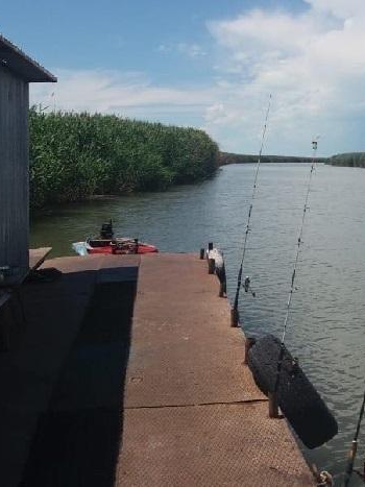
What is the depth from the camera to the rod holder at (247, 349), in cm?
653.1
